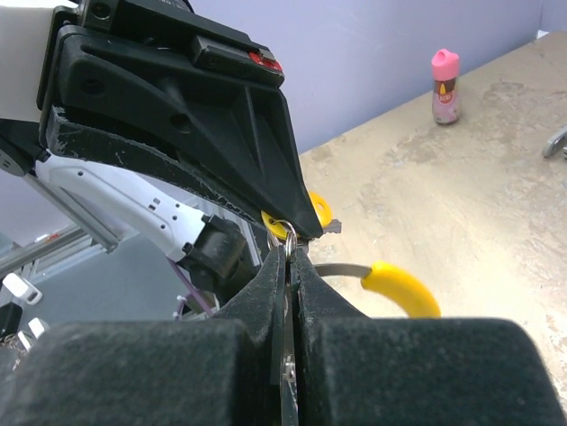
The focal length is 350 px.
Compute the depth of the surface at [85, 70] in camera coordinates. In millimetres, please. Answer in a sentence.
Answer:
The surface at [85, 70] is at a depth of 121 millimetres.
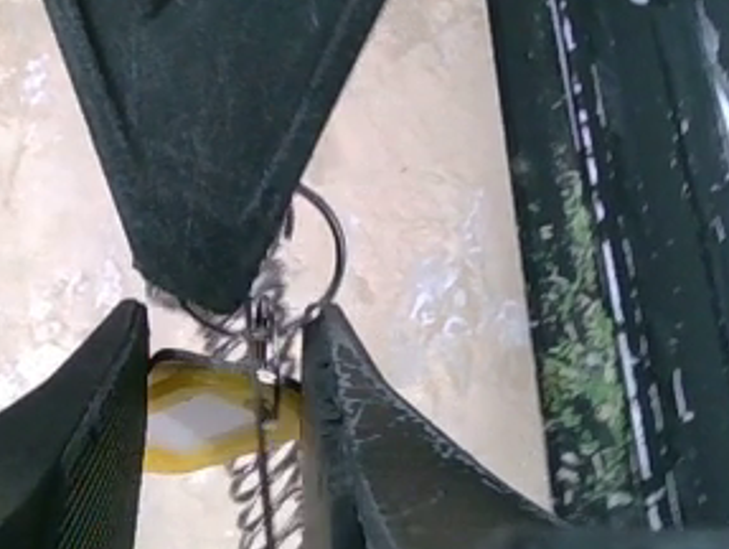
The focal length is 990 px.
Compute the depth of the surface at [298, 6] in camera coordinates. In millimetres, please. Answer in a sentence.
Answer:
The surface at [298, 6] is at a depth of 109 millimetres.
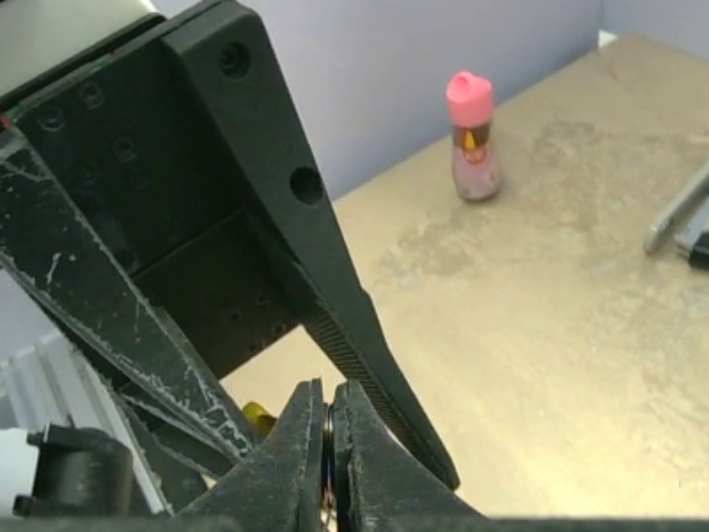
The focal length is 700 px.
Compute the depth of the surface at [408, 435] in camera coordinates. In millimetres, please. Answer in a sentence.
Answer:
The surface at [408, 435] is at a depth of 166 millimetres.
